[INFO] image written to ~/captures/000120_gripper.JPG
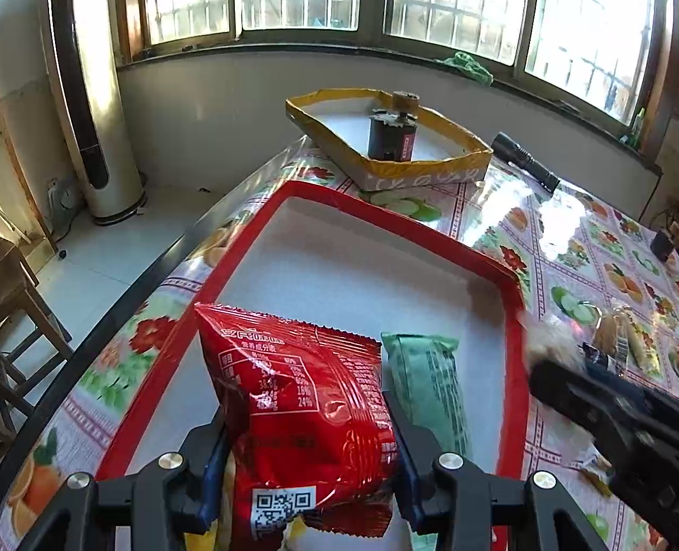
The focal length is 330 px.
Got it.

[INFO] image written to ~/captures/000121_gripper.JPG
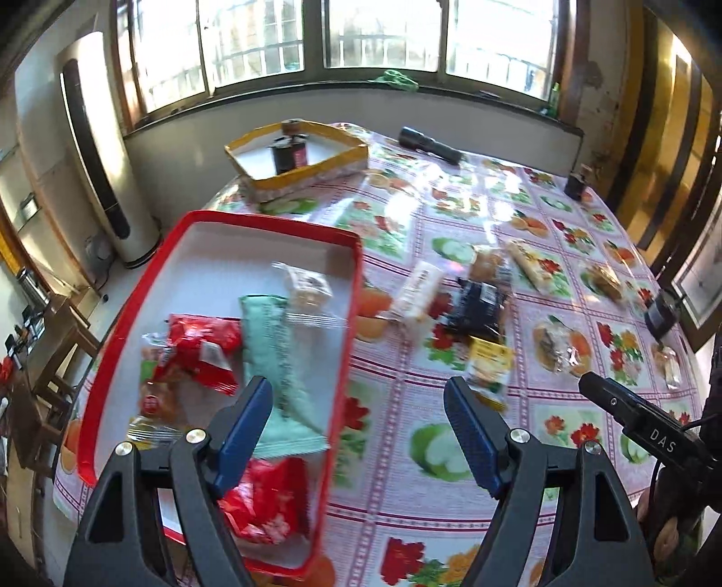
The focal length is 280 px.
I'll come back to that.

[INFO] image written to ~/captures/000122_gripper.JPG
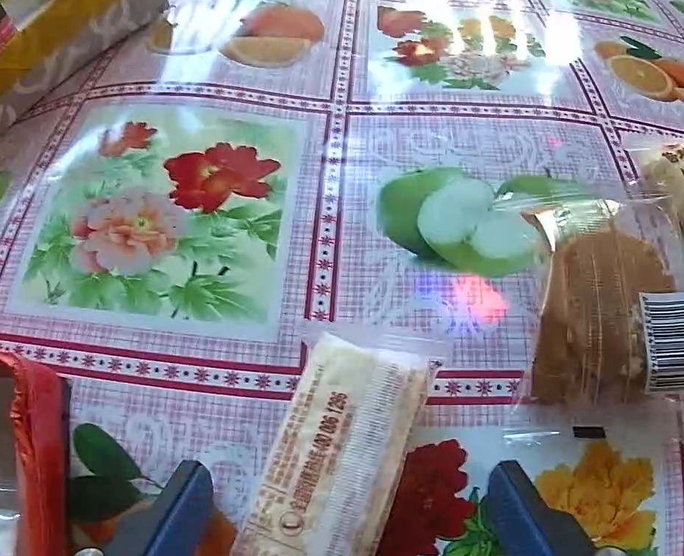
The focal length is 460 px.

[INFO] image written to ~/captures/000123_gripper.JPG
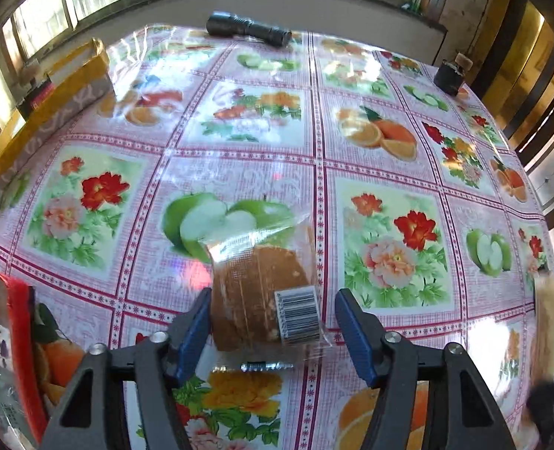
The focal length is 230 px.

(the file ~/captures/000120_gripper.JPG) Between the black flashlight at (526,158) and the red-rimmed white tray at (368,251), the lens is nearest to the red-rimmed white tray.
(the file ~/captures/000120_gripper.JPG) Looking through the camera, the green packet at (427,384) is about 16.8 cm away.
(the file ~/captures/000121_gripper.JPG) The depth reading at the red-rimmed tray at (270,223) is 26.8 cm.
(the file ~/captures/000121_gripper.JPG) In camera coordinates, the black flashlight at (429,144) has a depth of 53.7 cm.
